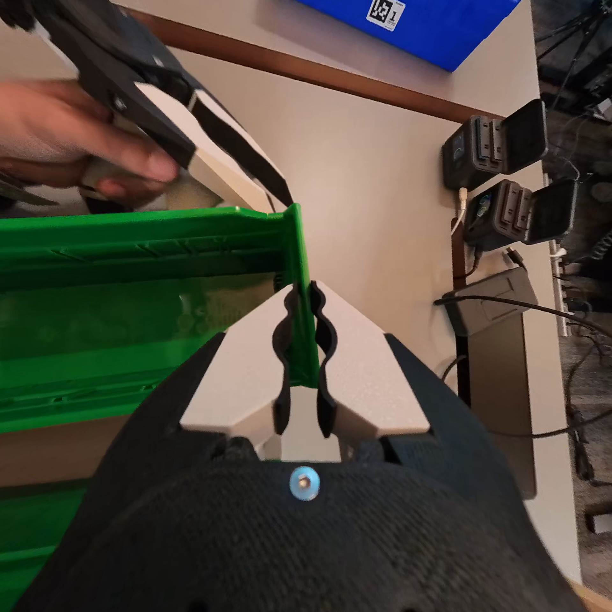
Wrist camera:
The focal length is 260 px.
1. camera to the spot at pixel [445, 357] distance pls
13.1 inches.
2. The spot at pixel [254, 199] from the spot at pixel [527, 93], distance?
I'd say 21.7 inches.
3. What's the camera depth reading for the spot at pixel [254, 199]?
6.3 inches, roughly.
4. From the camera, how far is the spot at pixel [80, 184]?
I'd estimate 7.3 inches.
5. Compared with the spot at pixel [425, 32], is the spot at pixel [527, 93] closer to the camera?
no
6. I want to know how far the spot at pixel [17, 18] is from the camera.
The depth is 5.2 inches.
7. Distance from the spot at pixel [17, 18] to the spot at pixel [80, 184]?
Roughly 3.2 inches in a straight line.
8. Can you tell how far the spot at pixel [414, 176] is from the camera?
14.0 inches or so.
